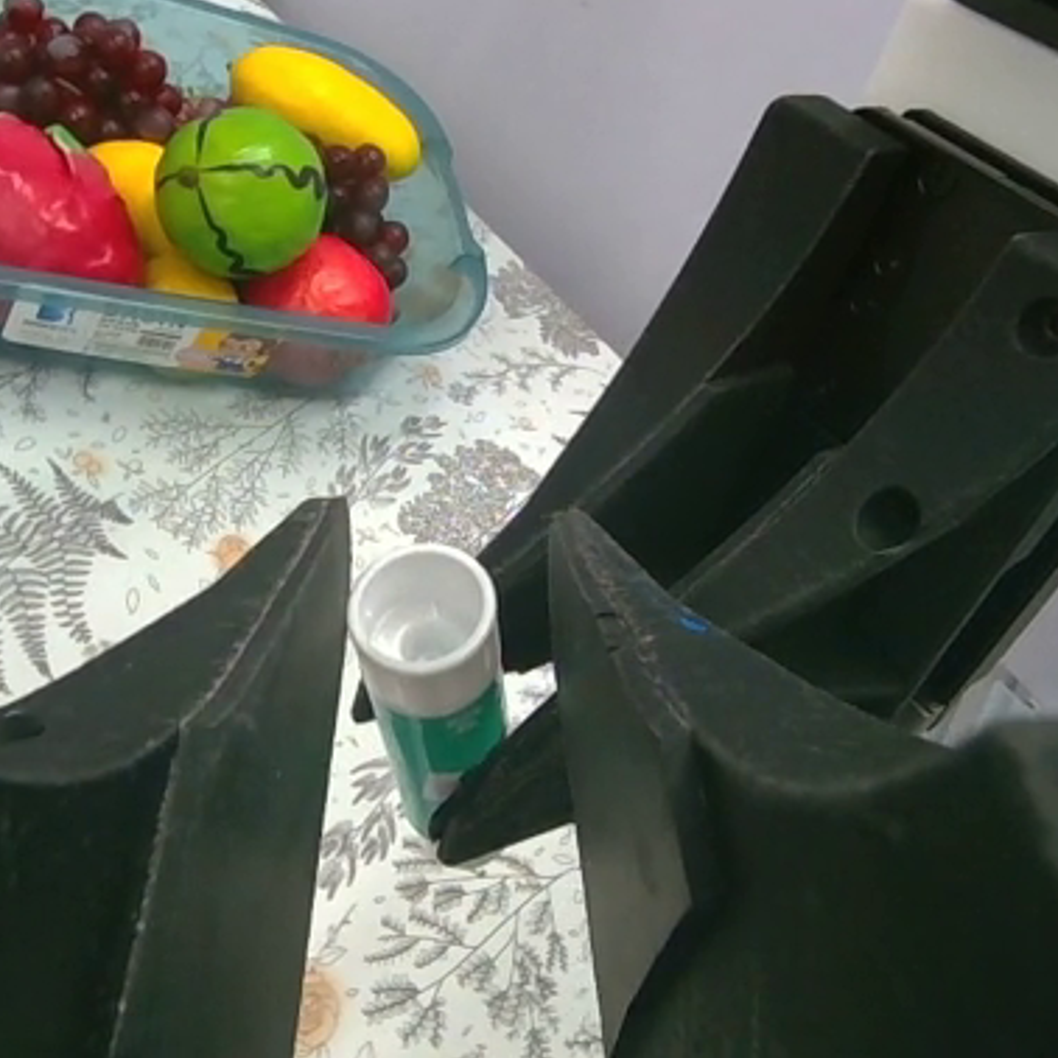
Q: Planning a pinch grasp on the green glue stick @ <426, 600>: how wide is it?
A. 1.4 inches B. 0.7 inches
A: B
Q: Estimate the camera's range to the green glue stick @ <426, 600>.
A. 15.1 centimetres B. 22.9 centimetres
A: A
